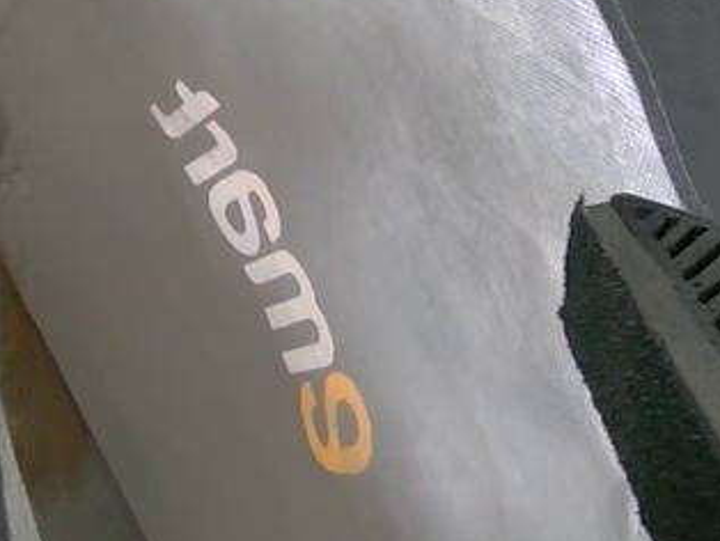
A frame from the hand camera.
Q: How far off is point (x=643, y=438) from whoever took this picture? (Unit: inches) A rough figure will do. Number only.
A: 4
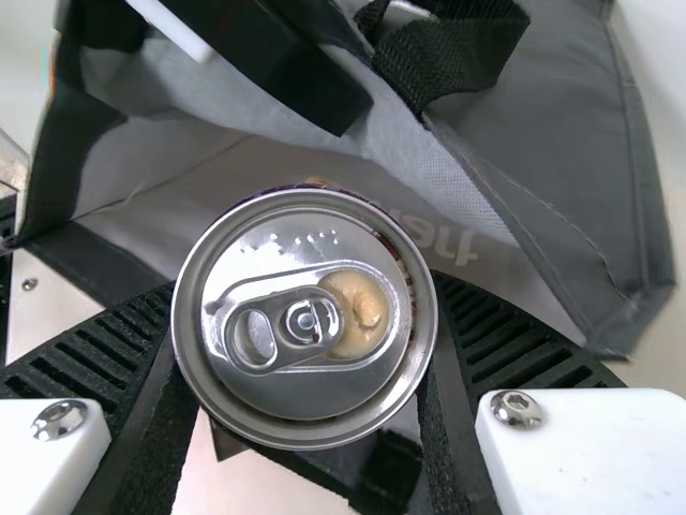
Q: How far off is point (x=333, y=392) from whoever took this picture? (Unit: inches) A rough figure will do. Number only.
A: 3
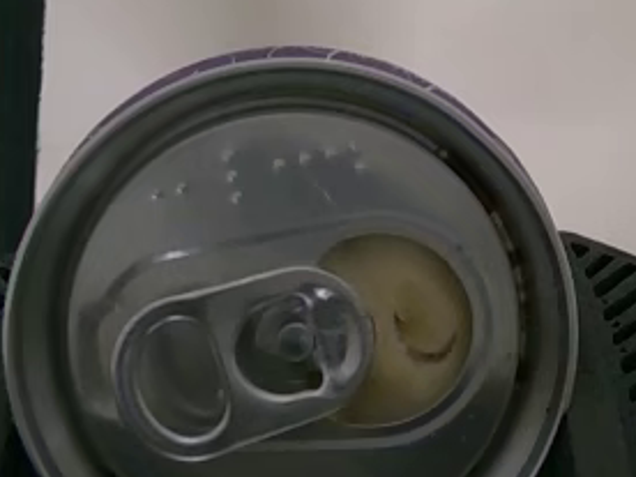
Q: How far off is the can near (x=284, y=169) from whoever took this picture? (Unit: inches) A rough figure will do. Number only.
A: 4
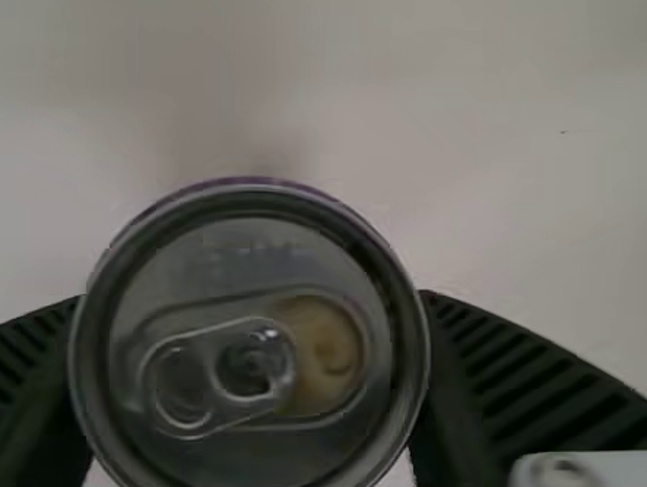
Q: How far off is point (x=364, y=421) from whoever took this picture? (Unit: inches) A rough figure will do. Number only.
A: 3
